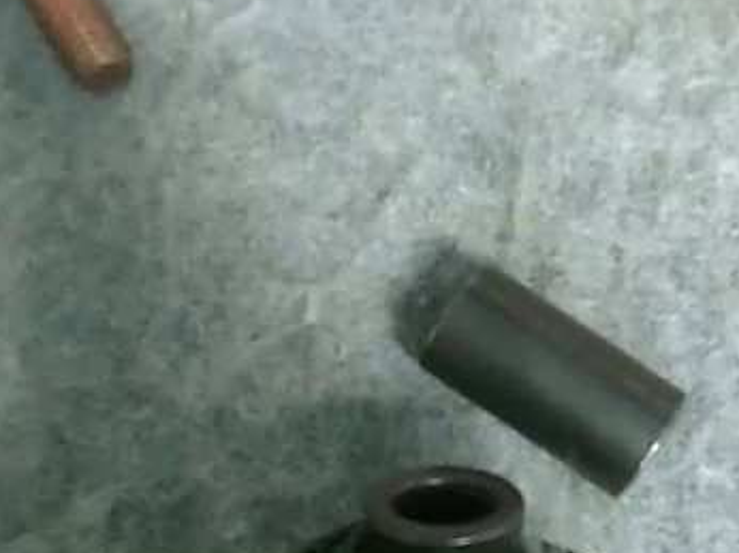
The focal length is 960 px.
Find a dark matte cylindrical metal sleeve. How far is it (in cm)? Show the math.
Location: (571, 391)
Edge pixels: (447, 308), (654, 448)
Size in the image = √((654 - 447)² + (448 - 308)²) = 250 px
Actual size ≈ 3.3 cm
Distance from the camera = focal length × actual size / size in the image = 960 × 3.3 / 250 = 12.7 cm
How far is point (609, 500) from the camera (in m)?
0.135
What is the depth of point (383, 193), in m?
0.145
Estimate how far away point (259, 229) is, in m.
0.142
